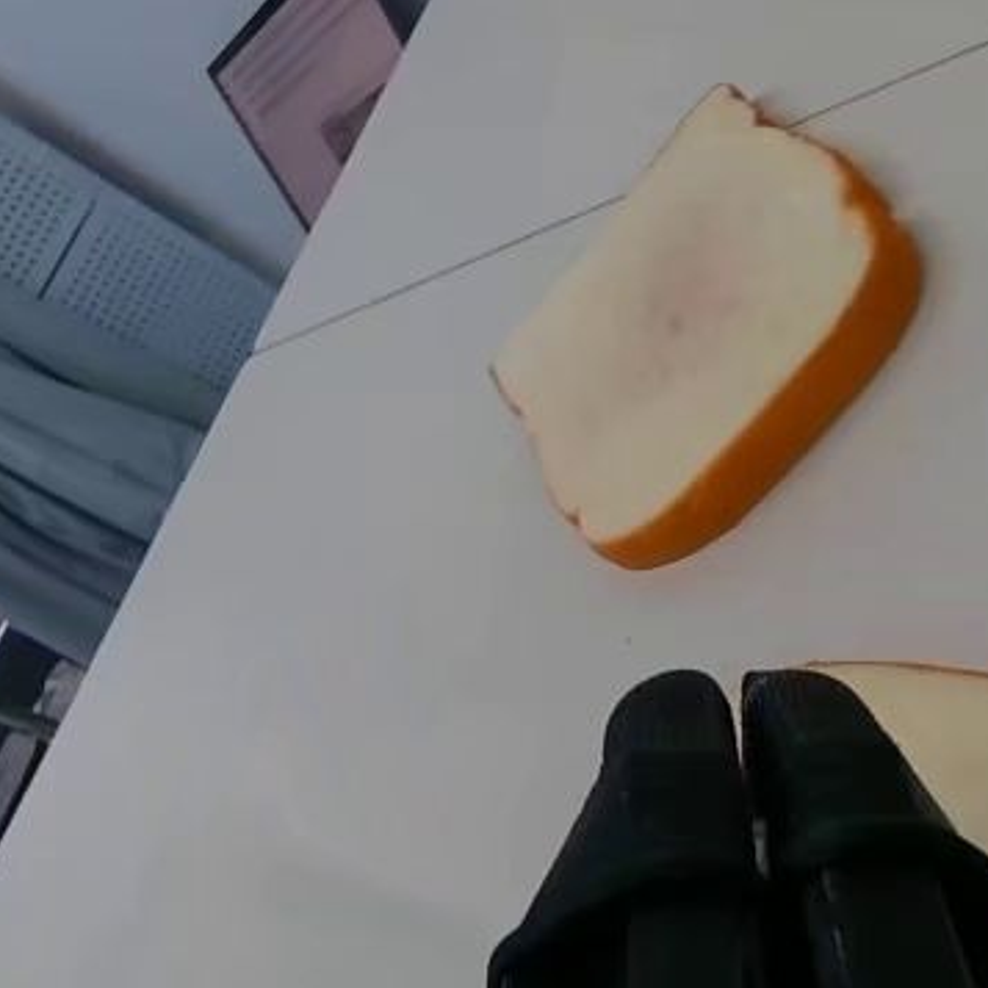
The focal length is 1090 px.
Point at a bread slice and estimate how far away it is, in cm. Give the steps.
Position in the image: (745, 294)
Opposite edges: (565, 514), (847, 161)
Span in pixels = sqrt((847 - 565)^2 + (514 - 161)^2) = 452 px
Actual span: about 10.6 cm
Depth = focal length * actual span / span in pixels = 1090 * 10.6 / 452 = 25.6 cm
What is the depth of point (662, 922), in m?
0.06
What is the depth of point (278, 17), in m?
0.97
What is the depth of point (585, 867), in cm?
6.7
